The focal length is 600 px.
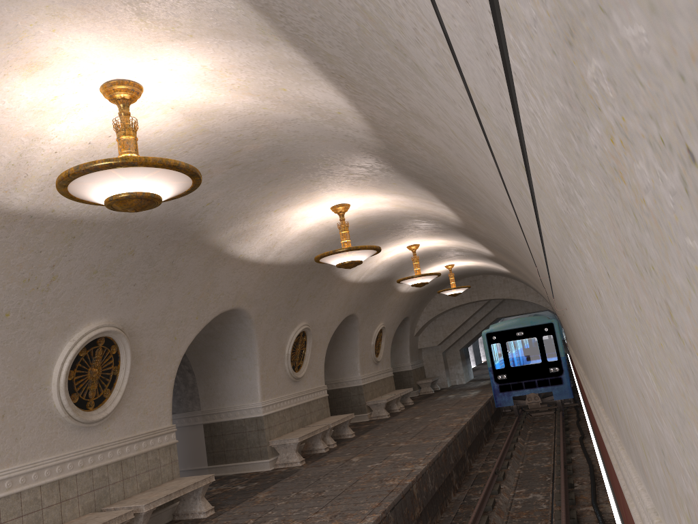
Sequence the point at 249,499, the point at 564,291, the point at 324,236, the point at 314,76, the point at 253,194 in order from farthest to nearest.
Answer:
the point at 324,236, the point at 249,499, the point at 253,194, the point at 314,76, the point at 564,291

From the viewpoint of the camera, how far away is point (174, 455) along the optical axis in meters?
8.55

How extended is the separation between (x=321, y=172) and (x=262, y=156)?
1.01 meters

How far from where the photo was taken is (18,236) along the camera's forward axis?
218 inches

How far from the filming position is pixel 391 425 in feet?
48.4

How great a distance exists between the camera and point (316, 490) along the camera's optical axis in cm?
859

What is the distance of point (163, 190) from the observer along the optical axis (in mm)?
4369

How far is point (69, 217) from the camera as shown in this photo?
5860 mm

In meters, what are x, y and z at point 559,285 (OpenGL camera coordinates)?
(1.01, -0.11, -2.89)

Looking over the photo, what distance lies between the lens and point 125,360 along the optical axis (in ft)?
25.0

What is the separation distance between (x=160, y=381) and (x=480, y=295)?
15.9 meters

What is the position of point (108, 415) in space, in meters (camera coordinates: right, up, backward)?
(-2.93, -1.88, -7.38)

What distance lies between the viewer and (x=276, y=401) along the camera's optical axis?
11743mm

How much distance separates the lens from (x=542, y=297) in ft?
71.2

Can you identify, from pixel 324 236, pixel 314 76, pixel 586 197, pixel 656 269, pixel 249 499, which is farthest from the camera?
pixel 324 236

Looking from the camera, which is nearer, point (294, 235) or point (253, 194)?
point (253, 194)

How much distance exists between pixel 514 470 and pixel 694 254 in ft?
44.9

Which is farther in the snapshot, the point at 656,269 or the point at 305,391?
the point at 305,391

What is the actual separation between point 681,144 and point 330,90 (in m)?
4.02

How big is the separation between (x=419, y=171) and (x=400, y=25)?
4415 millimetres

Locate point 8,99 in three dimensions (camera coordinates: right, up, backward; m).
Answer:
(-2.41, 1.15, -4.27)

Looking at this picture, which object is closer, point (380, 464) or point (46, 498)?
point (46, 498)

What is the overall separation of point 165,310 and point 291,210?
2217mm
